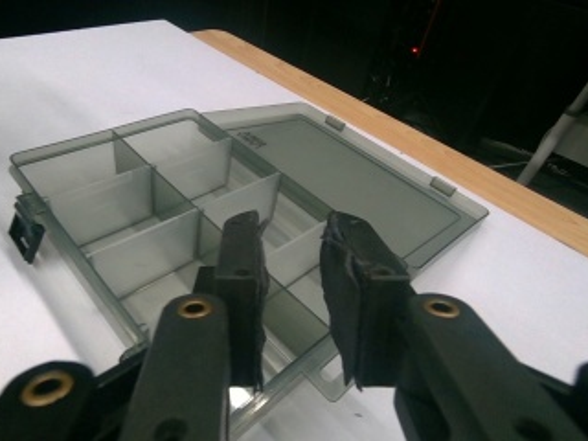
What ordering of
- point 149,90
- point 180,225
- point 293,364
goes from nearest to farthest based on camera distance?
1. point 293,364
2. point 180,225
3. point 149,90

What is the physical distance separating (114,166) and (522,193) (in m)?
0.379

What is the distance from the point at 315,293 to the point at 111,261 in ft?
0.383

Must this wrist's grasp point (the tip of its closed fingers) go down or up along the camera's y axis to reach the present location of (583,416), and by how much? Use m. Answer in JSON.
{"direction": "down", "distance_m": 0.020}

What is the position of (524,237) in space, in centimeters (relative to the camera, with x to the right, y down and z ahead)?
(17.7, 1.4, 32.5)

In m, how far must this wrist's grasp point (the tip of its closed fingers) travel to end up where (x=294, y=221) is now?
0.153

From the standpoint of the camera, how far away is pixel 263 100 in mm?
422

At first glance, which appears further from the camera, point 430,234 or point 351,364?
point 430,234

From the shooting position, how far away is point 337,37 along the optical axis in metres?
1.420

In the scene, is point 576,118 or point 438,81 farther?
point 438,81

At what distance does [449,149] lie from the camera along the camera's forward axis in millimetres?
456

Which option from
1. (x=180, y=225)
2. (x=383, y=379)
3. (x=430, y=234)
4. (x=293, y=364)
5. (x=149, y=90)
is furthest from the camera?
(x=149, y=90)

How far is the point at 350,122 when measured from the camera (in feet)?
1.523

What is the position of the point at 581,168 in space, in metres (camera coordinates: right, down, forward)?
(1.181, -0.217, 1.755)

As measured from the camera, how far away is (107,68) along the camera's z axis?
41.0cm

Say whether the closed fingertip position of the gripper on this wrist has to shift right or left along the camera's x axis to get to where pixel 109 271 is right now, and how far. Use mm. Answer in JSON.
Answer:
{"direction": "left", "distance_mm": 90}

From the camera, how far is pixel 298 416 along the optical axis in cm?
18.6

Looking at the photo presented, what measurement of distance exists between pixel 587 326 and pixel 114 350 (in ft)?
0.925

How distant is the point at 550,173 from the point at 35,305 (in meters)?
2.074

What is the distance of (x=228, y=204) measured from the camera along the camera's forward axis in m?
0.233

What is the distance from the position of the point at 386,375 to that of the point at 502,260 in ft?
0.840

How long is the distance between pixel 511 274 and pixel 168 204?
23.7 cm

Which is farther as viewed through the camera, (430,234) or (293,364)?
(430,234)

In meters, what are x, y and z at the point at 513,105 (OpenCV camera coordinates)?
(0.915, -0.483, 1.758)

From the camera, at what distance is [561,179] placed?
5.998 ft

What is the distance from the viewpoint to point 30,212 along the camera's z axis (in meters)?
0.198

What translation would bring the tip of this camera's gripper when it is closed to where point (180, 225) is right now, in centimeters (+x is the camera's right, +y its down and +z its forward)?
(-6.0, -0.4, 9.9)
